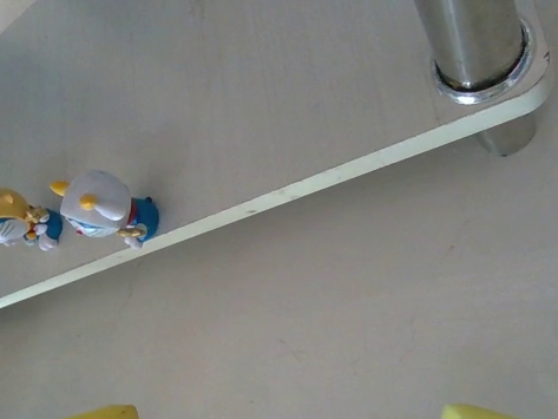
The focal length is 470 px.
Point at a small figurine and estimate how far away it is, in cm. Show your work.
Position in the image: (4, 217)
Edge pixels: (0, 242), (23, 198)
Span in pixels = sqrt((23 - 0)^2 + (242 - 198)^2) = 50 px
True span ≈ 2.6 cm
Distance = focal length * true span / span in pixels = 470 * 2.6 / 50 = 24.4 cm
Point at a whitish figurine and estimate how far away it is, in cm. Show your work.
Position in the image: (100, 208)
Edge pixels: (57, 194), (159, 220)
Span in pixels = sqrt((159 - 57)^2 + (220 - 194)^2) = 105 px
True span ≈ 4.4 cm
Distance = focal length * true span / span in pixels = 470 * 4.4 / 105 = 19.7 cm
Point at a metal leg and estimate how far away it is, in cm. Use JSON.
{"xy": [470, 17], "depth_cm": 11.8}
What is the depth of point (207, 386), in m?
0.277
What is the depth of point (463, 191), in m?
0.211
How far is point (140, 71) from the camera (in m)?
0.244
